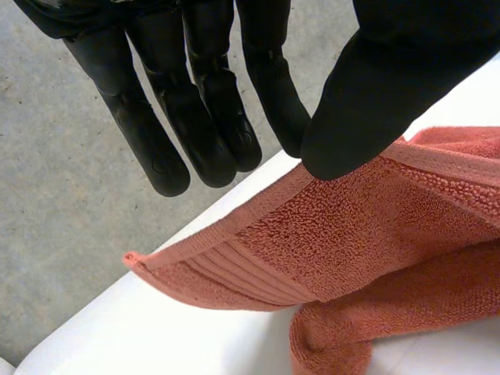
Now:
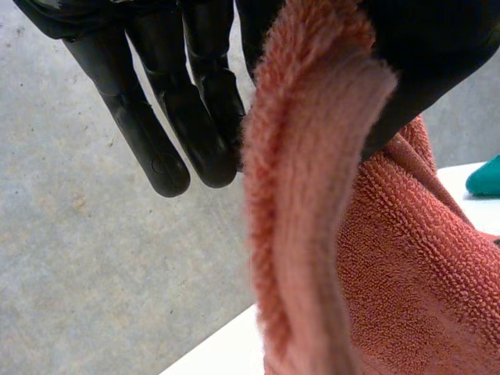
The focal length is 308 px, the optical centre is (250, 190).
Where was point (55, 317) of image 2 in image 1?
[2, 218]
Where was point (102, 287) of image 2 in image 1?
[53, 184]
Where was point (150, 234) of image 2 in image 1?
[99, 123]
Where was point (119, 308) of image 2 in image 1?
[77, 206]
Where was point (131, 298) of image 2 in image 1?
[89, 194]
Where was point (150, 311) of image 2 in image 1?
[112, 207]
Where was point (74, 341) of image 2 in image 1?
[31, 241]
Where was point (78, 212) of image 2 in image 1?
[4, 98]
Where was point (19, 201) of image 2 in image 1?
out of view
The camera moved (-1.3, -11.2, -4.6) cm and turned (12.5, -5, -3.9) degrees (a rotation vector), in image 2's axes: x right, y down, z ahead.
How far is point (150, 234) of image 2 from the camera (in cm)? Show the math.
Match in image 1: (99, 123)
Lens distortion: small
Without the rotation = (99, 123) rotated by (-12.5, 5, 3.9) degrees = (137, 184)
Parallax in y = 184 - 234 = -50 px
Pixels from centre = 184 - 190 = -6 px
Depth = (focal length × move down - pixels from centre × move ahead) / parallax = (308 × (-11.2) - (-6) × (-4.6)) / (-50) = (-3449.6 - 27.6) / (-50) = -3477.2 / (-50) = 69.5 cm
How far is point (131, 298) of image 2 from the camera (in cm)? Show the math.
Match in image 1: (89, 194)
Lens distortion: small
Without the rotation = (89, 194) rotated by (-12.5, 5, 3.9) degrees = (117, 251)
Parallax in y = 251 - 298 = -47 px
Pixels from centre = 251 - 190 = 61 px
Depth = (focal length × move down - pixels from centre × move ahead) / parallax = (308 × (-11.2) - 61 × (-4.6)) / (-47) = (-3449.6 - (-280.6)) / (-47) = -3169 / (-47) = 67.4 cm
